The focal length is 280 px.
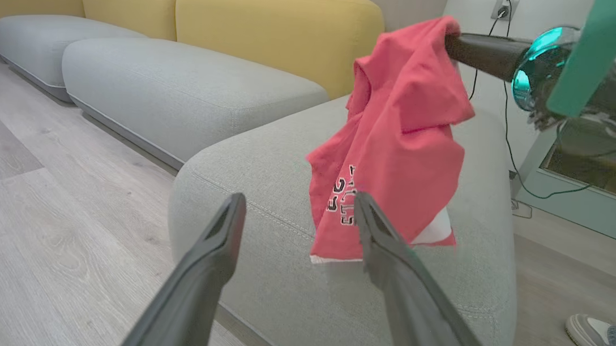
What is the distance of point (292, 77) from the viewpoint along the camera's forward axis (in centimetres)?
113.3

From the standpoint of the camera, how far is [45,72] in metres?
1.361

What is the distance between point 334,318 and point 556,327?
75.1 centimetres

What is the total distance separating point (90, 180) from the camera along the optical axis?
3.091 feet

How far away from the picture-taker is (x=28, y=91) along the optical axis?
156.3cm

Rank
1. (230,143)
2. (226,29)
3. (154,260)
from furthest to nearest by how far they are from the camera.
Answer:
(226,29) > (154,260) > (230,143)

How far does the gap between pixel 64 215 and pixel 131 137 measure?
0.409 meters

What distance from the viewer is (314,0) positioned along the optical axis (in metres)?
1.164

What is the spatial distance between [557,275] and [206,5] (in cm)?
196.8

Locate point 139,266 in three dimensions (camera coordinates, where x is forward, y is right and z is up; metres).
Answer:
(0.685, -0.421, -0.233)

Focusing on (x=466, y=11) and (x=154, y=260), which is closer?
(x=154, y=260)

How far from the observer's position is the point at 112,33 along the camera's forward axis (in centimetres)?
147.0

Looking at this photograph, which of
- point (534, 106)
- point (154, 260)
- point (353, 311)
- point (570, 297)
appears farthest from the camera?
point (570, 297)

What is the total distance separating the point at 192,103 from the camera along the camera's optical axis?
0.826 meters

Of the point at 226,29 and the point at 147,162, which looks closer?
the point at 147,162

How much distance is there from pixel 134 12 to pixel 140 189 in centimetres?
157.3

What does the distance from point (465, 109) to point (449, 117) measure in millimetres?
12

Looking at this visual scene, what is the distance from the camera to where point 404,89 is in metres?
0.186

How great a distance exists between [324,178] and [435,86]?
0.150 metres

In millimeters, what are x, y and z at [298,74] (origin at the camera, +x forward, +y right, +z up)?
(1267, -47, 457)

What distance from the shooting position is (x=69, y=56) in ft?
4.030

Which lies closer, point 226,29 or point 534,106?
point 534,106

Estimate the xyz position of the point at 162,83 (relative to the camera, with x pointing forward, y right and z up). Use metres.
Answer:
(0.905, -0.486, 0.300)
